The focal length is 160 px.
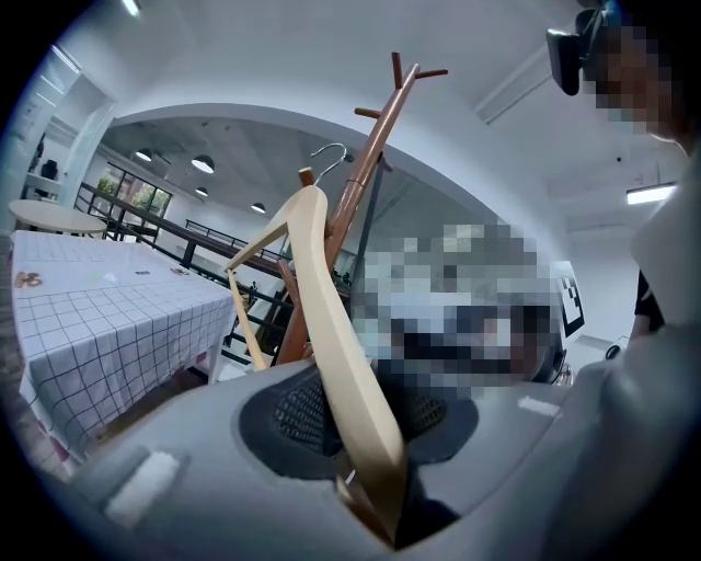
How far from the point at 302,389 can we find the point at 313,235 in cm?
9.8

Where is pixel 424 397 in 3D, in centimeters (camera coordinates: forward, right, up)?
(5.9, 3.1, -5.2)

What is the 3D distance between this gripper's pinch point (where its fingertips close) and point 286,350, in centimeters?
15.7

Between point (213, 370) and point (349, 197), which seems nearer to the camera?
point (349, 197)

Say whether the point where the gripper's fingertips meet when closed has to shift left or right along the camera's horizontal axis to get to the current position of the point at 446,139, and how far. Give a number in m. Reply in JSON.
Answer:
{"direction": "right", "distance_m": 0.885}

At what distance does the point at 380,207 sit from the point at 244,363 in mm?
4147

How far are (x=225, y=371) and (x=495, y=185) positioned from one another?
2962mm

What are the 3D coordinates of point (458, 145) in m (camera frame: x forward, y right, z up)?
(1.191, 1.039, 1.304)

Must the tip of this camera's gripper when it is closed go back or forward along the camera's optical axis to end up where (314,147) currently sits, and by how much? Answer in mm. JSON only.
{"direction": "forward", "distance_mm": 2829}

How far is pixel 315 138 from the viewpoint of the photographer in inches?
106.18

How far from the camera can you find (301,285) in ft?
0.352

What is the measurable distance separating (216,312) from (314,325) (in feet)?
2.938

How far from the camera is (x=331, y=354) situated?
0.280 ft

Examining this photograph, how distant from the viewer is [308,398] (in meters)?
0.067

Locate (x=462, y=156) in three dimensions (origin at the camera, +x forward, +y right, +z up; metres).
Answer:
(1.194, 1.058, 1.170)

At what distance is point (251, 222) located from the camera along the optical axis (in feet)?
16.593

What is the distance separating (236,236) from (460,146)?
20.749 feet

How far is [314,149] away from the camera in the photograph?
3.008 m

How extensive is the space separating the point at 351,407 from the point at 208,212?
736.4 centimetres

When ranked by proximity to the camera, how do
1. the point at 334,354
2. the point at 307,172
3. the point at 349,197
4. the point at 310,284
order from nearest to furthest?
the point at 334,354, the point at 310,284, the point at 307,172, the point at 349,197

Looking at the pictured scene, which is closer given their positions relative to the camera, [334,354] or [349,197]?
[334,354]

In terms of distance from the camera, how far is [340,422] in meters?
0.068

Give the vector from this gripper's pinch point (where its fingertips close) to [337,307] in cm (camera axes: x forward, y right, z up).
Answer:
(-1.2, -1.7, 3.6)

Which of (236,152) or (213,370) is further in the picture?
(236,152)

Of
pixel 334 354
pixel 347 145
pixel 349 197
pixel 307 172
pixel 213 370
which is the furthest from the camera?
pixel 347 145

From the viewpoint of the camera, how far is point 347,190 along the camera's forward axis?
222mm

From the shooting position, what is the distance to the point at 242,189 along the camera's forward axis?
4808 millimetres
